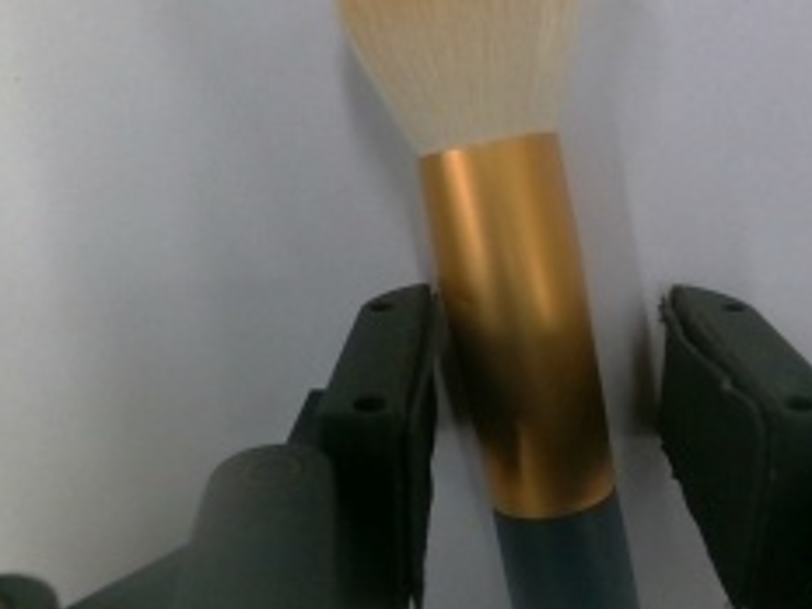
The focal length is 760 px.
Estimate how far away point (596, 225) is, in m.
0.106
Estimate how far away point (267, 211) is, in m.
0.107
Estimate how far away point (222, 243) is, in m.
0.108
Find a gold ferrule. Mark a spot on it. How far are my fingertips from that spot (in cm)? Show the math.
Where the fingertips would meet: at (541, 343), depth ~ 11.2 cm
Gold ferrule: at (505, 246), depth ~ 7.8 cm
Ahead = object depth - fingertip depth = 7.8 - 11.2 = -3.4 cm
Right of the fingertips ~ -0.6 cm
Down from the fingertips ~ -1.2 cm
Straight-line distance = sqrt(ahead**2 + right**2 + down**2) = sqrt((-3.4)**2 + (-0.6)**2 + (-1.2)**2) = 3.7 cm
